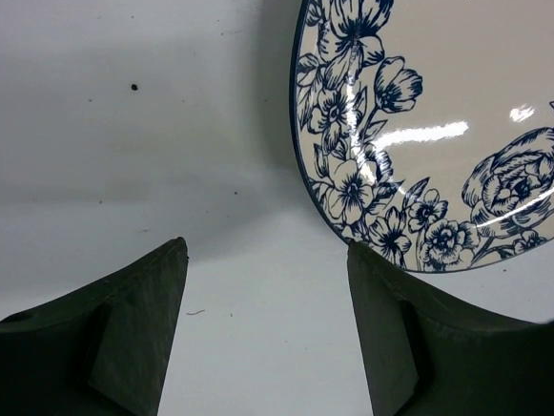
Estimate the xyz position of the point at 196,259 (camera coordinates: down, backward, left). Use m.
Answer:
(0.026, -0.190, 0.040)

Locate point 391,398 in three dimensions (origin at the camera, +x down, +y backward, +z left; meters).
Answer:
(0.048, -0.094, -0.029)

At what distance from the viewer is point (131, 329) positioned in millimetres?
95

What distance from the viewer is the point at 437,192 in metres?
0.191

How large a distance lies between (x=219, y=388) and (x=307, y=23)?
0.774 ft

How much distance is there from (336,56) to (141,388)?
0.124 meters

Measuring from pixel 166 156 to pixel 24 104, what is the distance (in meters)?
0.052

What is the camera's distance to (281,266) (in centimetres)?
20.7

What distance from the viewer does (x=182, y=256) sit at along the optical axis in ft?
0.471

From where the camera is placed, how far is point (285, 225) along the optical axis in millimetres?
191

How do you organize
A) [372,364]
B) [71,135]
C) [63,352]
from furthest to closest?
[71,135], [372,364], [63,352]

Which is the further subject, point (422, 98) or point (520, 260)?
point (520, 260)

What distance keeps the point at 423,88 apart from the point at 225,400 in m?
0.239

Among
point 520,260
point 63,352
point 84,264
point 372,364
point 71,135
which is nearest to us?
point 63,352

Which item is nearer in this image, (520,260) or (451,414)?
(451,414)

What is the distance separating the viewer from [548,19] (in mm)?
154

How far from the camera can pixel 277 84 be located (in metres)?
0.149

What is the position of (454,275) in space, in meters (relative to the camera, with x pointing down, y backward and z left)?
(0.045, -0.248, -0.119)

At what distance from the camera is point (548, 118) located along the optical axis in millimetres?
181

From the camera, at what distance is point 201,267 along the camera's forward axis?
194mm

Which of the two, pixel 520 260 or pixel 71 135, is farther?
pixel 520 260

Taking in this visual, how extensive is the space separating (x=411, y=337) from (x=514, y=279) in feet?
0.787

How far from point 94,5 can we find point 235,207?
9.6 centimetres
